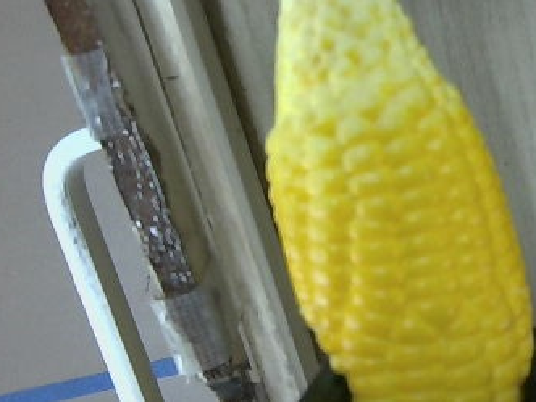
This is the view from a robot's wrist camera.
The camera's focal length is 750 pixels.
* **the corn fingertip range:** 52 millimeters
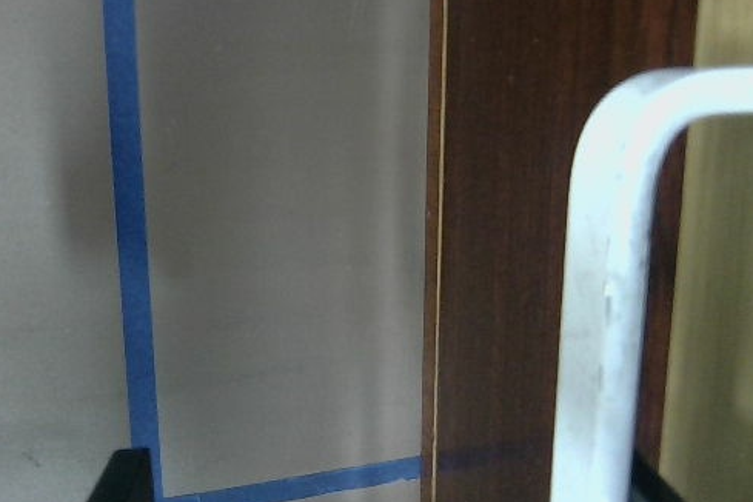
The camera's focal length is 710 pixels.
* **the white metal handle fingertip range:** 92 millimeters
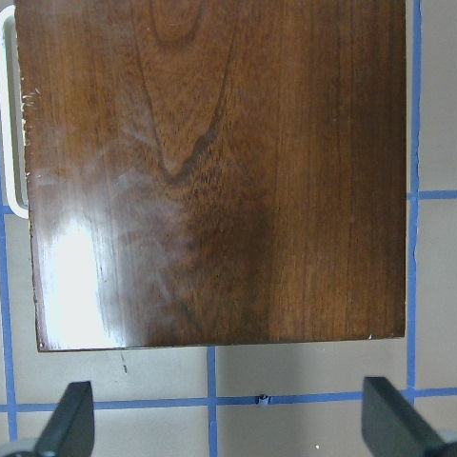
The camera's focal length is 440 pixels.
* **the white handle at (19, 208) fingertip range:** 279 millimeters
